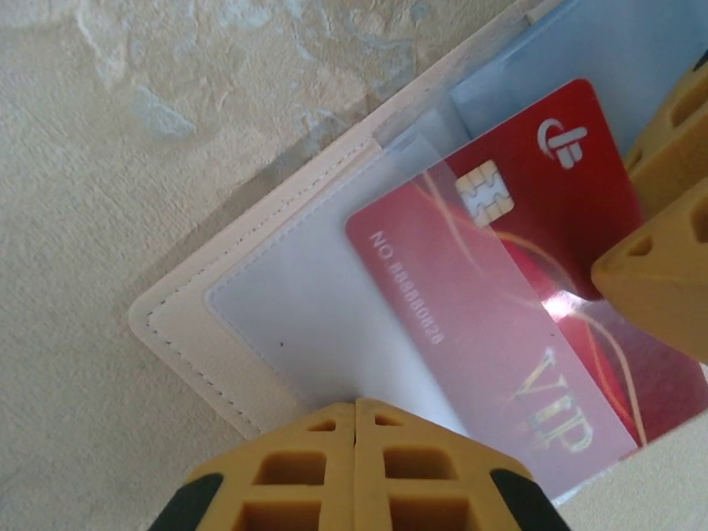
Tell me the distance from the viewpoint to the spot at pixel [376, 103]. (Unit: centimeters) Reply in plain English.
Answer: 8.8 centimetres or so.
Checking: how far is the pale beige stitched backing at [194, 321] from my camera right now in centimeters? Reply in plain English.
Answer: Its depth is about 8.5 centimetres.
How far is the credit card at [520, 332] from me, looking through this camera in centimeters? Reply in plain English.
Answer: About 9.1 centimetres.
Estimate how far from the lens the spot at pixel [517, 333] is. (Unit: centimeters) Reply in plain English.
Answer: Roughly 9.1 centimetres from the viewpoint.
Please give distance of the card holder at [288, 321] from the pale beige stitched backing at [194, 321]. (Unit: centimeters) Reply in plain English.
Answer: Around 1.9 centimetres.
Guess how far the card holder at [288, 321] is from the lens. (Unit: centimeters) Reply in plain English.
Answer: It's about 9.1 centimetres away.
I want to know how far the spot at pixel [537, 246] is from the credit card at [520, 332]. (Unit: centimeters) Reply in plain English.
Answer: 1.9 centimetres or so.
